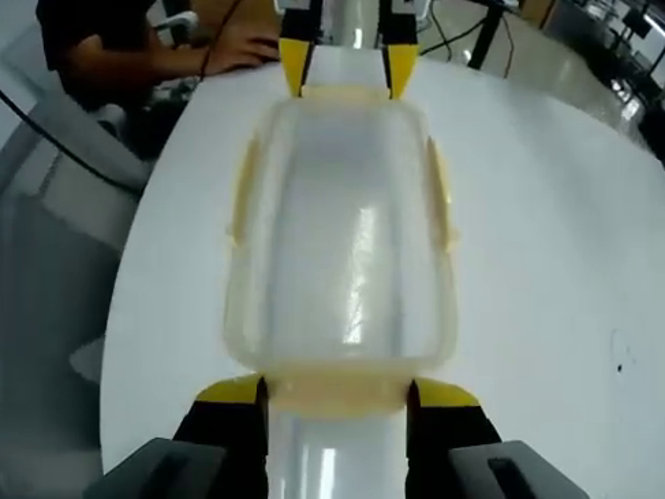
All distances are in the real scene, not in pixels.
**How far is the spot at pixel [152, 347] located from the spot at pixel [176, 250]? Roughly is fine.**
It's about 95 mm.

**How far is the spot at pixel [452, 275] located from the spot at pixel [105, 316]? Roughly is fine.**
It's about 365 mm.

**How far is the spot at pixel [508, 238] located from the spot at pixel [94, 308]? Roughly is fine.**
It's about 452 mm.

**Distance from camera: which is greater, the spot at pixel [219, 213] or the spot at pixel [152, 347]?**
Probably the spot at pixel [219, 213].

**Depth estimate for the spot at pixel [508, 238], please. Roughly is fine.**
Around 263 mm.

**i need the depth for the spot at pixel [176, 250]
Roughly is fine.**
Depth: 250 mm.

**the spot at pixel [452, 275] further than 100 mm from cam**
Yep

**Can you tell how far the spot at pixel [105, 316] is from the camera? Roughly is fine.**
Roughly 245 mm from the viewpoint.

